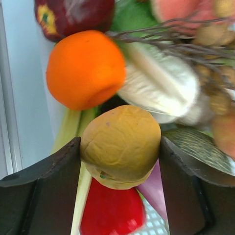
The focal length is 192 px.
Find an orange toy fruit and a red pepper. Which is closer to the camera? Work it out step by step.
Orange toy fruit: at (85, 68), depth ≈ 14.8 cm
Red pepper: at (112, 208), depth ≈ 18.8 cm
Comparison: 14.8 < 18.8
Answer: orange toy fruit
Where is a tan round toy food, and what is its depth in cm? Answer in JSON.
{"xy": [120, 144], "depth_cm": 12.3}
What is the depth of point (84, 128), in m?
0.205
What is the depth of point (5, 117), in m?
0.327
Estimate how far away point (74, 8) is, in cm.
16.2
